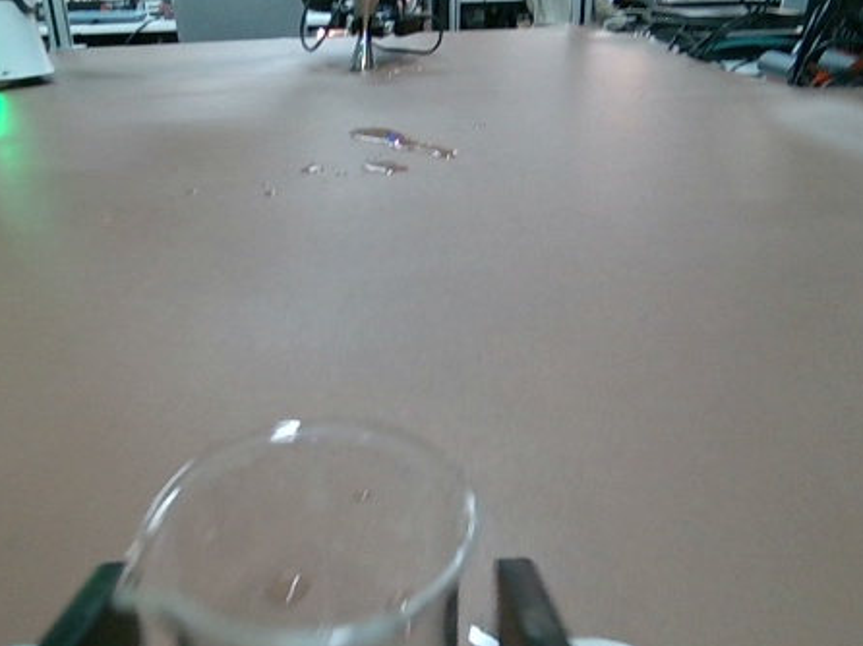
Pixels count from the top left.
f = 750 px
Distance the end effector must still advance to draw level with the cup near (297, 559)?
1.0 inches

